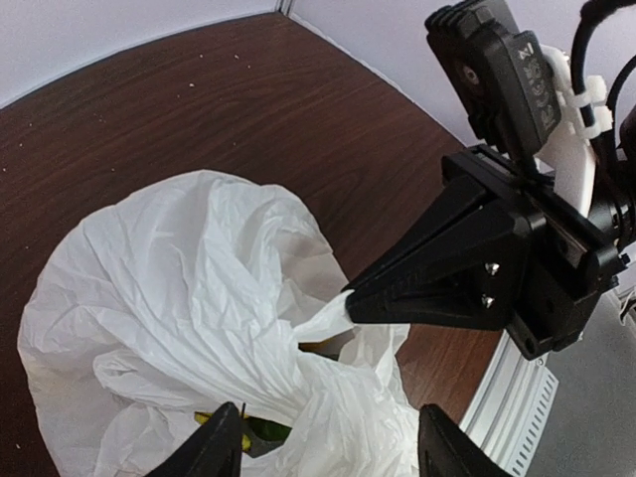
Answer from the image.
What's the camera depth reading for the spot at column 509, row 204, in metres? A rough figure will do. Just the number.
0.12

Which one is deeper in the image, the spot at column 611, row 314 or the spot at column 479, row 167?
spot at column 611, row 314

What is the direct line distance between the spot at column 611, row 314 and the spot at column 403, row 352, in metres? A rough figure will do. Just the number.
0.51

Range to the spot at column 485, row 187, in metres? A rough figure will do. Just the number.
0.13

